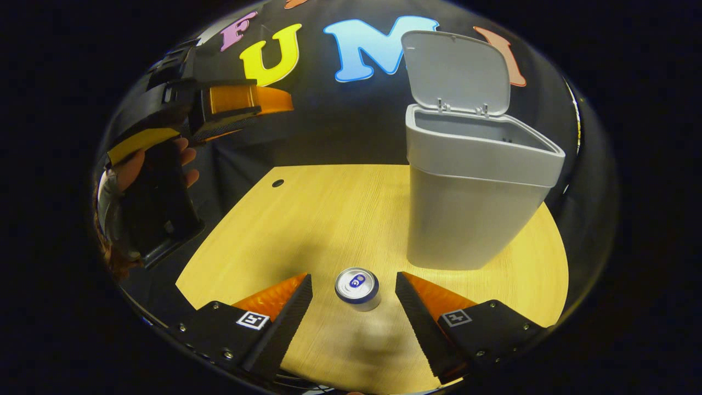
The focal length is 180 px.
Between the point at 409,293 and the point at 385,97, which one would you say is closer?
the point at 409,293

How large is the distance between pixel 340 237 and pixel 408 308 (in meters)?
0.289

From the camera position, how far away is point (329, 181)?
552 millimetres

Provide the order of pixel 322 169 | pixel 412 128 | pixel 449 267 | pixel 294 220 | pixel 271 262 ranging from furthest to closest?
pixel 322 169 > pixel 294 220 > pixel 271 262 > pixel 449 267 > pixel 412 128

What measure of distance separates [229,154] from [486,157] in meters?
0.838

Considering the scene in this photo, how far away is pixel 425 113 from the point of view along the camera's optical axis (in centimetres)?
23.9

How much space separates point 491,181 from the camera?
0.133 metres

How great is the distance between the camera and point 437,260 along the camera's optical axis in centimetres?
26.7

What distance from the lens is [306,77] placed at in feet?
1.254

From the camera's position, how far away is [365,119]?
0.458 metres

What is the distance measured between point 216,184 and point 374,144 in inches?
27.54

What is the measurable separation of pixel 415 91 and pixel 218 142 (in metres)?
0.772

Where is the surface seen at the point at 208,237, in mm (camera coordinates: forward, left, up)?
(434, 495, -140)

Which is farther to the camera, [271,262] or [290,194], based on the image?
[290,194]

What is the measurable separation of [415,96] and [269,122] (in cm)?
51.6

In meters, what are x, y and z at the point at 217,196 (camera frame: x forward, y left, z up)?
(0.630, 0.623, 0.029)

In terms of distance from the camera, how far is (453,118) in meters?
0.232

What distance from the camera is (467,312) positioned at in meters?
0.060

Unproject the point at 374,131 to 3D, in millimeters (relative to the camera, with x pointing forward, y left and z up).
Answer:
(482, -65, 236)

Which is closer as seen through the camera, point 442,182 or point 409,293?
point 409,293

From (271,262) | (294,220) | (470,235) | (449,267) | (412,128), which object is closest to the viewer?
(412,128)

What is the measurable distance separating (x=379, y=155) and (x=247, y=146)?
549mm

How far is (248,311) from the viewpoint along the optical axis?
0.213 ft
